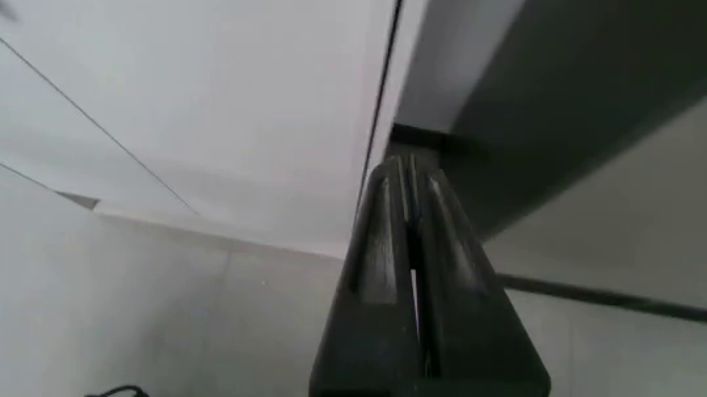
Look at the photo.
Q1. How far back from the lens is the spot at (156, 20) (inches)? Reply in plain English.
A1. From where the picture was taken, the spot at (156, 20) is about 10.6in away.

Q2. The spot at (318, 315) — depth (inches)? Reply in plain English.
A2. Looking through the camera, the spot at (318, 315) is about 36.9in away.

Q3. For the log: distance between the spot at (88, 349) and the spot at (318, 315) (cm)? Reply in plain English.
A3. The distance separating the spot at (88, 349) and the spot at (318, 315) is roughly 47.6cm.

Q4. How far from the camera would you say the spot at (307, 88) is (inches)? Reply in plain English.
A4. The spot at (307, 88) lies at roughly 12.4in from the camera.

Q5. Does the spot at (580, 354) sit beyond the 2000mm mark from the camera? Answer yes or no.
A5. No.

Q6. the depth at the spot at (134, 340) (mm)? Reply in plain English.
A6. The estimated depth of the spot at (134, 340) from the camera is 915mm.

